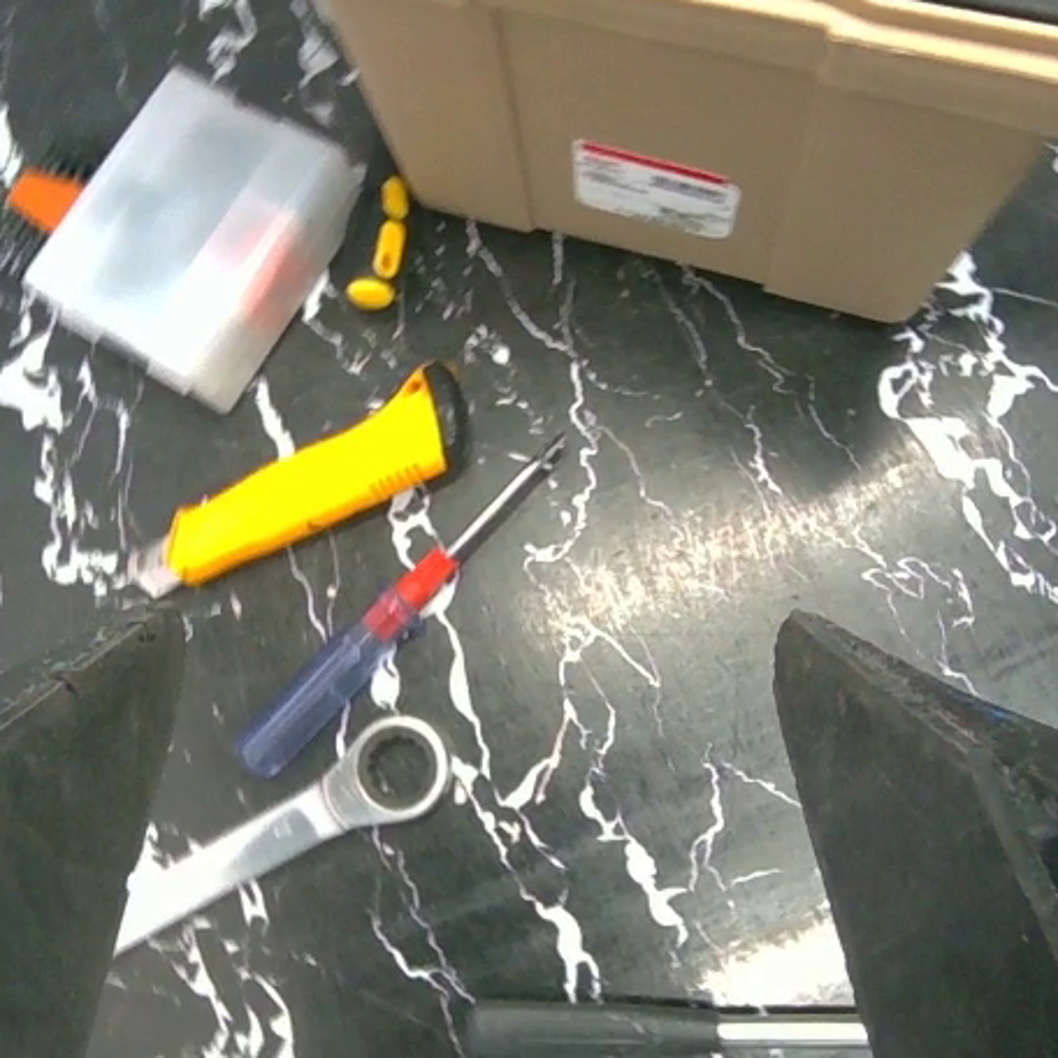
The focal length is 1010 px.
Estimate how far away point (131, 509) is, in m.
0.394
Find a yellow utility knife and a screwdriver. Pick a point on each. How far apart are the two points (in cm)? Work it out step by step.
Yellow utility knife: at (395, 451), depth ≈ 36.4 cm
Screwdriver: at (332, 676), depth ≈ 35.4 cm
Difference in the image plane ≈ 8.3 cm
Depth difference = 36.4 - 35.4 = 1.0 cm
Total distance = √(difference in the image plane² + depth difference²) = √(8.3² + 1.0²) = 8.4 cm
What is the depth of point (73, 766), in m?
0.112
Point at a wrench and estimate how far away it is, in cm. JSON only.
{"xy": [339, 806], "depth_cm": 34.7}
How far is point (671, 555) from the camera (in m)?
0.364
